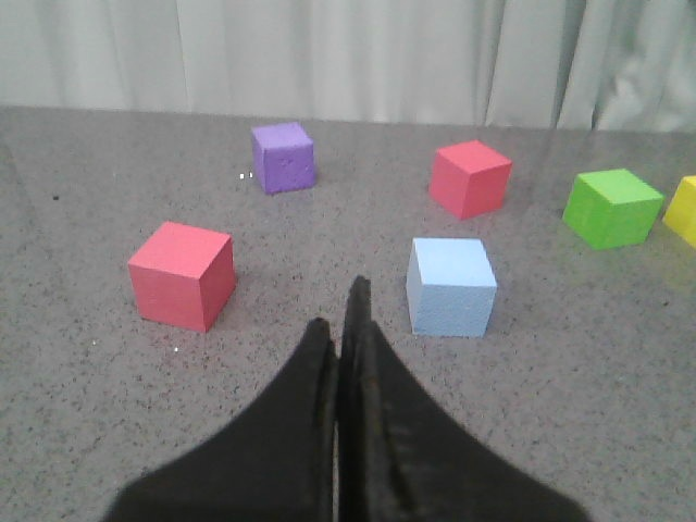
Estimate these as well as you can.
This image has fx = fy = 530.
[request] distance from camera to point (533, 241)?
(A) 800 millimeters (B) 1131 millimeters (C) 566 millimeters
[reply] (C)
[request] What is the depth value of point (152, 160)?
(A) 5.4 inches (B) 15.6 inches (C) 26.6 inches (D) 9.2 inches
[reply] (C)
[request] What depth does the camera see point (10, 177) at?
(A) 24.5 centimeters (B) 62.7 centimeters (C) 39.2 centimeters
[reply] (B)
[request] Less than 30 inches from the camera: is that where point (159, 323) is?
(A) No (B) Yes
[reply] (B)
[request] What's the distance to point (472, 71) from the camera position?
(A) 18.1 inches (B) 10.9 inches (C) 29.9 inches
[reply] (C)
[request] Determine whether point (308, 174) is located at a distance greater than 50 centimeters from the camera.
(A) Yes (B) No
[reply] (A)
